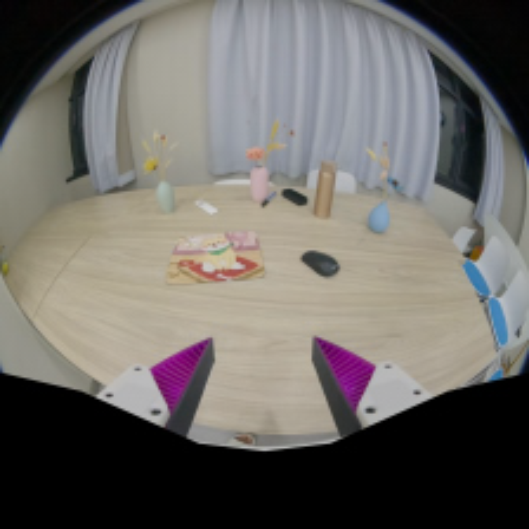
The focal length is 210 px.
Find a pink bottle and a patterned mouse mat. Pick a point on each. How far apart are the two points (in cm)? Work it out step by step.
Pink bottle: at (258, 180), depth ≈ 75.8 cm
Patterned mouse mat: at (216, 263), depth ≈ 54.0 cm
Offset in the image plane ≈ 33.8 cm
Depth offset = 75.8 - 54.0 = 21.8 cm
Total distance = √(offset in the image plane² + depth offset²) = √(33.8² + 21.8²) = 40.2 cm
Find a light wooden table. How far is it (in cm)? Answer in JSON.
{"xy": [142, 308], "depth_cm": 41.7}
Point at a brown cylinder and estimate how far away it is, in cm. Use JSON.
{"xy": [324, 190], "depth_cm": 67.5}
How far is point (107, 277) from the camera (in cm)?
47.8
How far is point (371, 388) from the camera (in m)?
0.076
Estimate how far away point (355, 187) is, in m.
1.309
